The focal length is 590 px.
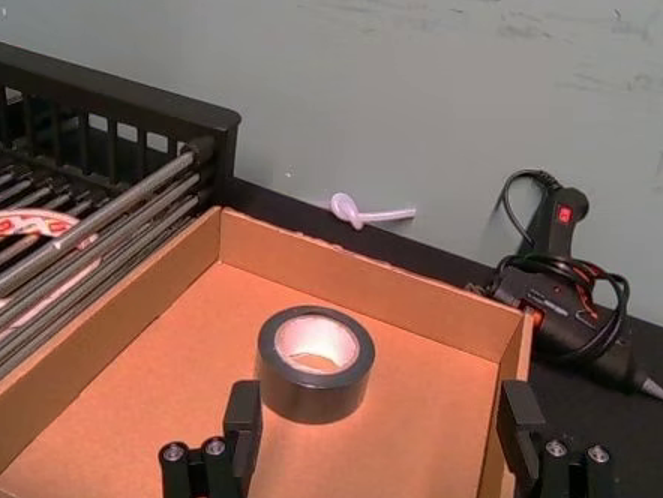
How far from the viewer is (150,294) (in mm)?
321

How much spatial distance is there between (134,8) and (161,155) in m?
0.142

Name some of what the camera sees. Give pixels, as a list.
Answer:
- silver tape [314,365]

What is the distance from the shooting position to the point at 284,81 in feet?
1.445

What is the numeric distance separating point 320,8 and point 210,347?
0.240 m

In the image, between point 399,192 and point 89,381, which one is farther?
point 399,192

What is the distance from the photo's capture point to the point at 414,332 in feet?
1.172

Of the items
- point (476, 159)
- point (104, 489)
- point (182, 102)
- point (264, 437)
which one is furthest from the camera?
point (476, 159)

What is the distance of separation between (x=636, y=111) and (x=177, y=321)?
0.991 ft

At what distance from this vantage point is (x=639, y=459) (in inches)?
11.78

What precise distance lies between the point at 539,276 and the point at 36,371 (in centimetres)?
26.5

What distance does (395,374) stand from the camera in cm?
32.6

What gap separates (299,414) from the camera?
28.8 centimetres

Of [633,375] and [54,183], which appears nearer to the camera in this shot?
[633,375]

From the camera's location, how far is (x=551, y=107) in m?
0.371

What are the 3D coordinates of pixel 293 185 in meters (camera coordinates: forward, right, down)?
(0.483, -0.031, -0.052)

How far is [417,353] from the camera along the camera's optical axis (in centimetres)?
34.3

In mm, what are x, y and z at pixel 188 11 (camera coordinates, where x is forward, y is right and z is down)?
(445, -109, -181)
